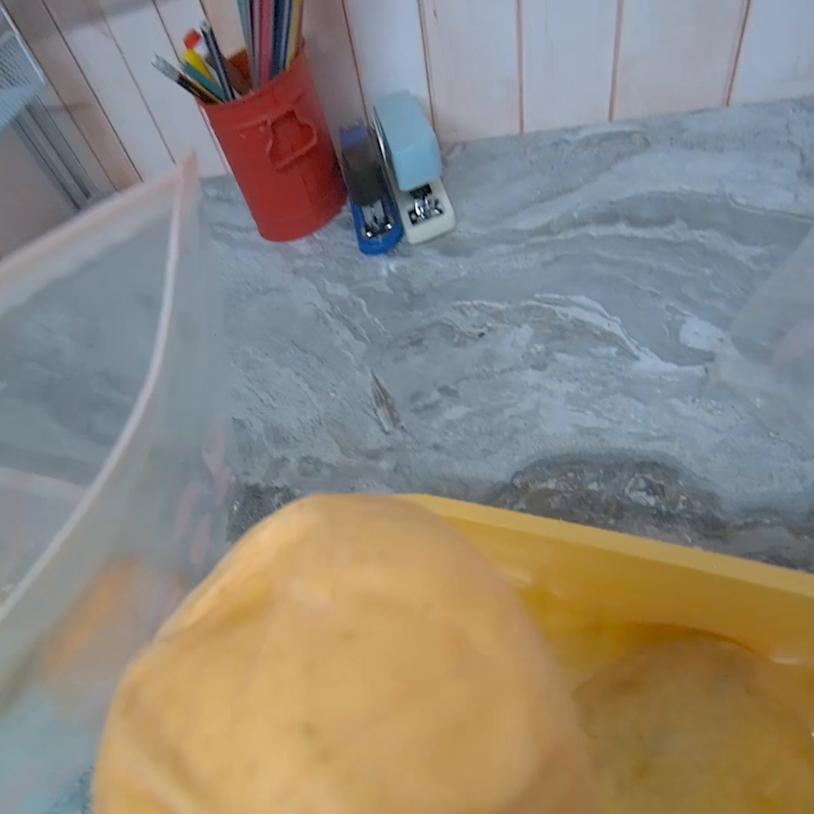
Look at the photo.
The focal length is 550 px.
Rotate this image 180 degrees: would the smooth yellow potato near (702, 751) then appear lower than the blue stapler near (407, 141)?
No.
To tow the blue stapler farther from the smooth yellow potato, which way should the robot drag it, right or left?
Left.
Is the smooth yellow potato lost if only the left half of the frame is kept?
Yes.
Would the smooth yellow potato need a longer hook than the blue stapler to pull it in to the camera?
No.
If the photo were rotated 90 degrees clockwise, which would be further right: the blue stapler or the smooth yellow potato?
The blue stapler.
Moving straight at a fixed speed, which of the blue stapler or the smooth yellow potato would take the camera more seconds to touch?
The blue stapler.
